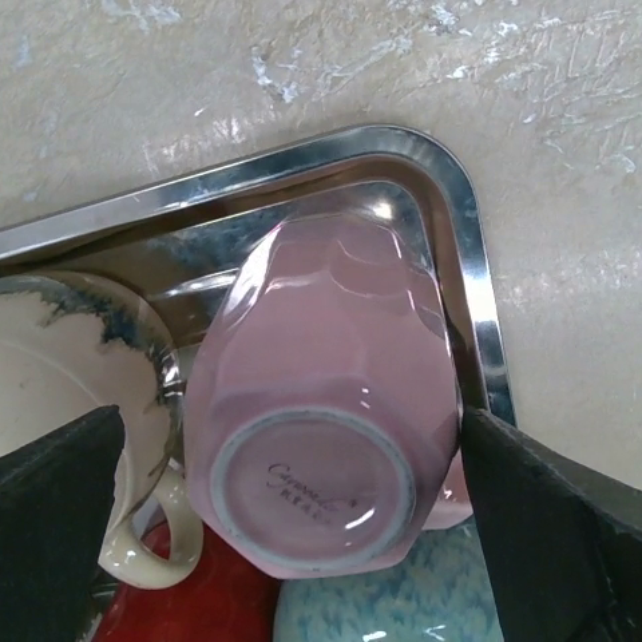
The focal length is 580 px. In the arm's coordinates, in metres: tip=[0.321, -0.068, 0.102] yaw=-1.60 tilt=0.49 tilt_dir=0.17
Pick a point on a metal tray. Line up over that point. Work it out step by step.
Metal tray: at (165, 237)
Where the gripper would land: (291, 420)
Offset right in the picture: about -0.063 m
Offset up in the picture: about 0.026 m
Picture right, in the arm's axes = (cos(yaw), sin(yaw)) = (cos(-1.60), sin(-1.60)) = (-0.029, -1.000)
Picture up, in the arm's axes = (-sin(yaw), cos(yaw)) = (1.000, -0.029)
Move = offset right * picture right + offset up * picture up = -0.063 * (-0.029, -1.000) + 0.026 * (1.000, -0.029) = (0.028, 0.062) m
New position = tip + move = (0.321, -0.068) + (0.028, 0.062) = (0.349, -0.006) m
Length of the move = sqrt(0.028^2 + 0.062^2) = 0.068 m
Lined up to begin with (within 0.02 m)? 0.068 >= 0.02, so no
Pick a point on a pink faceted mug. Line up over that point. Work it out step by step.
Pink faceted mug: at (323, 397)
Where the gripper would land: (291, 420)
Offset right in the picture: about 0.009 m
Offset up in the picture: about 0.017 m
Picture right, in the arm's axes = (cos(yaw), sin(yaw)) = (cos(-1.60), sin(-1.60)) = (-0.029, -1.000)
Picture up, in the arm's axes = (-sin(yaw), cos(yaw)) = (1.000, -0.029)
Move = offset right * picture right + offset up * picture up = 0.009 * (-0.029, -1.000) + 0.017 * (1.000, -0.029) = (0.017, -0.009) m
New position = tip + move = (0.321, -0.068) + (0.017, -0.009) = (0.338, -0.077) m
Length of the move = sqrt(0.017^2 + (-0.009)^2) = 0.019 m
Lined up to begin with (within 0.02 m)? 0.019 < 0.02, so yes
